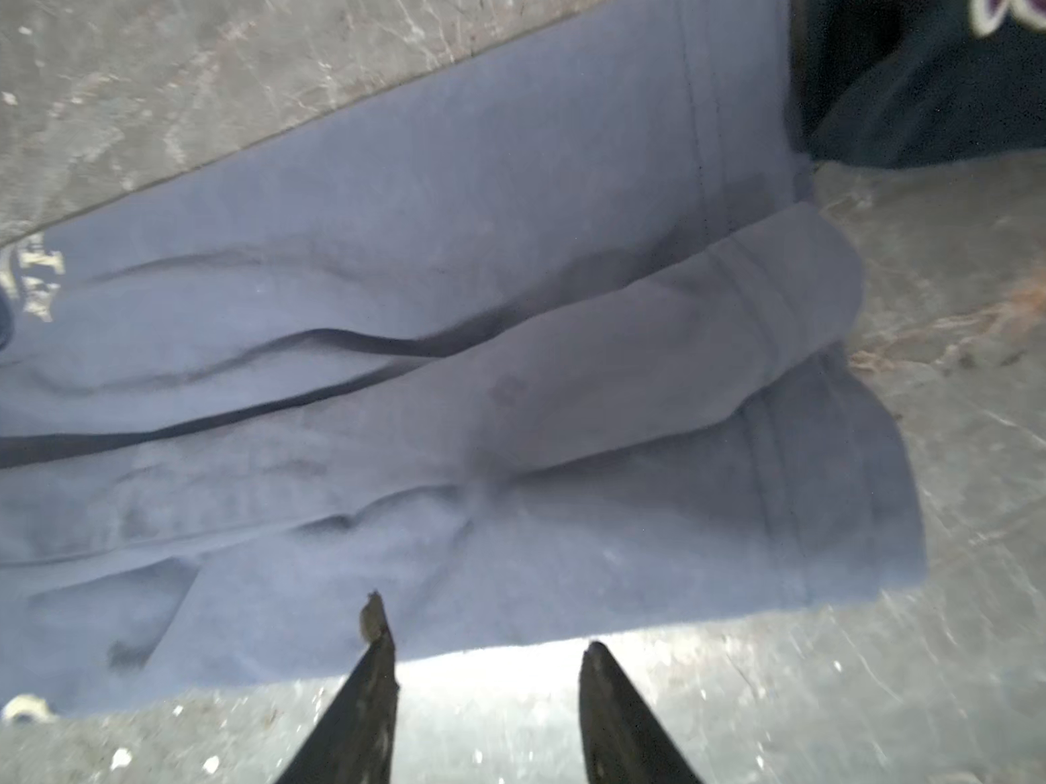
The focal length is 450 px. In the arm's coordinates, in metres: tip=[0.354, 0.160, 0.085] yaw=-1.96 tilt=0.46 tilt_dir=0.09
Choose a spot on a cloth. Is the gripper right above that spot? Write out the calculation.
Cloth: pixel (662, 448)
Where the gripper would land: (521, 571)
Gap right in the image ≈ 0.039 m
Gap up in the image ≈ 0.036 m
Image right, in the arm's axes = (cos(yaw), sin(yaw)) = (cos(-1.96), sin(-1.96)) = (-0.379, -0.925)
Image up, in the arm's axes = (-sin(yaw), cos(yaw)) = (0.925, -0.379)
Move = gap right · image right + gap up · image up = 0.039 · (-0.379, -0.925) + 0.036 · (0.925, -0.379) = (0.019, -0.050) m
Target = tip + move = (0.354, 0.160) + (0.019, -0.050) = (0.373, 0.110) m
Distance to move = √(0.019² + (-0.050)²) = 0.053 m
Lined up (within 0.02 m)? 0.053 ≥ 0.02, so no
